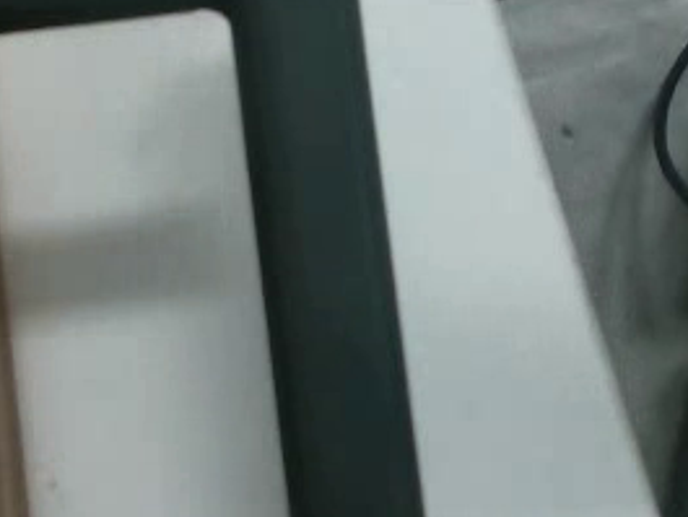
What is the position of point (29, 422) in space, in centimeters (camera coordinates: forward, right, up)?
(25.0, -5.0, -2.6)

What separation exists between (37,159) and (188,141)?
0.02 metres

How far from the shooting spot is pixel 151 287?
0.821 feet

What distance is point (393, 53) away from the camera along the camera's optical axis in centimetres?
25.3

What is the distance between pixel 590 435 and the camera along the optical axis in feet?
0.81

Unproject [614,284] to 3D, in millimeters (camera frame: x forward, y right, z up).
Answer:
(825, 143, -14)

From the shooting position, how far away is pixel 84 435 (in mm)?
247

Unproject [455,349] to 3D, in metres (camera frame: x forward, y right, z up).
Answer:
(0.249, 0.018, -0.014)

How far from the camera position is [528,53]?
83.7 cm

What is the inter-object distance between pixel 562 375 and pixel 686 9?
2.056 ft

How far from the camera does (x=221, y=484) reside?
247 mm

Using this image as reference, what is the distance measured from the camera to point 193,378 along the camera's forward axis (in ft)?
0.81

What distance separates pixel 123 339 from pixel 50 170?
0.03 metres

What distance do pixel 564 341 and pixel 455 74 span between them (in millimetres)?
46

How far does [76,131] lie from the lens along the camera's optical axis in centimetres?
25.2

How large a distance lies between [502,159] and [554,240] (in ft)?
0.05

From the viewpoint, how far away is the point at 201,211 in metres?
0.25
